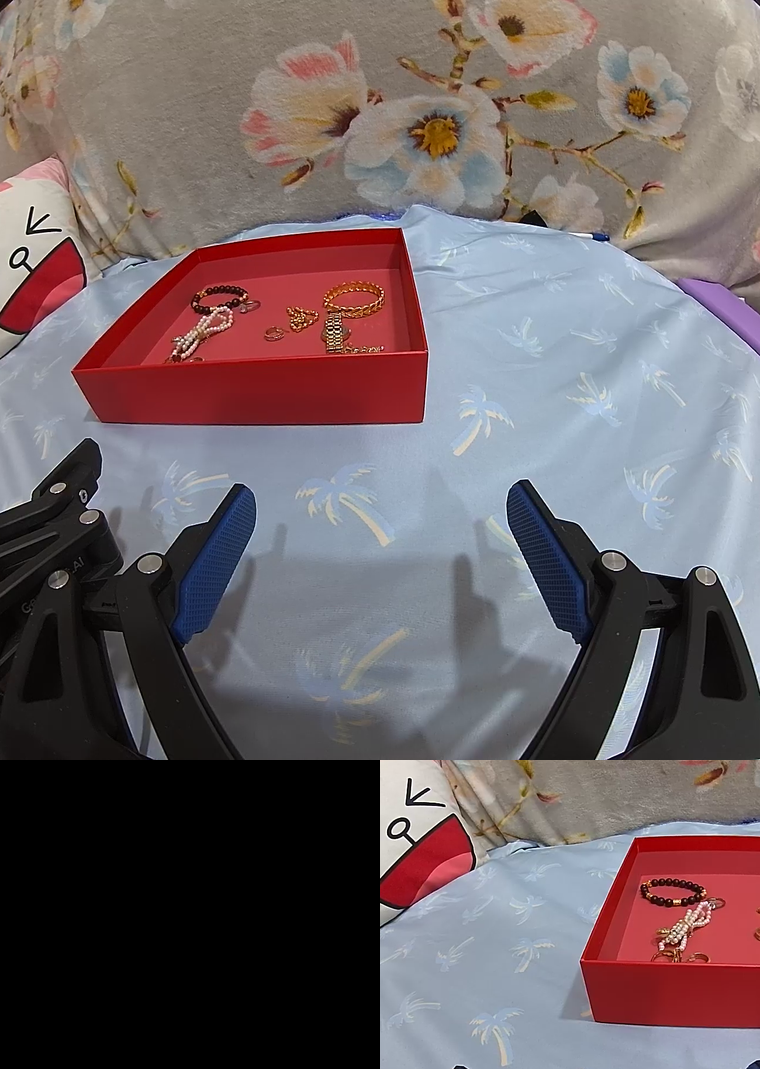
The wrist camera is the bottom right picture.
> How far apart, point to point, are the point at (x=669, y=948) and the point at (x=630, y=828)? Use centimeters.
That's roughly 32.6 centimeters.
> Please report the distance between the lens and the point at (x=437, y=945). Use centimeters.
35.1 centimeters from the camera.
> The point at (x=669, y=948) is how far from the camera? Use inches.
Its depth is about 10.1 inches.
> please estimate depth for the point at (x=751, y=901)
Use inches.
It's about 11.8 inches away.
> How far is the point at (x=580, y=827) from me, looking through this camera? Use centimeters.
55.4 centimeters or so.
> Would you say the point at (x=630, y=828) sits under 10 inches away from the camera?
no
